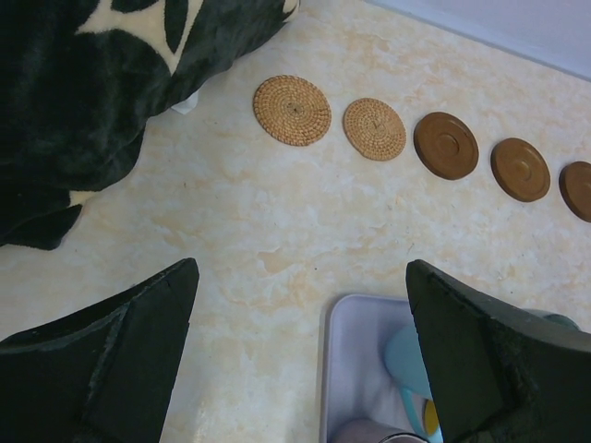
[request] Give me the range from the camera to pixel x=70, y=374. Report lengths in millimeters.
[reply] Estimated at 70 mm.
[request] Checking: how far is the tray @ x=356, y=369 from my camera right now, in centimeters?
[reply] 40.6 cm, roughly.
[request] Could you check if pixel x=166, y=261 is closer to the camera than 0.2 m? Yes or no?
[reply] no
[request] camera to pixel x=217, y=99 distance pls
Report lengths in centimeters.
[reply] About 45.8 cm.
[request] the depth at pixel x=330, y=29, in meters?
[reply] 0.554 m, roughly.
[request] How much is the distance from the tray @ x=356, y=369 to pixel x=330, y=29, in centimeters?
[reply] Roughly 48.8 cm in a straight line.
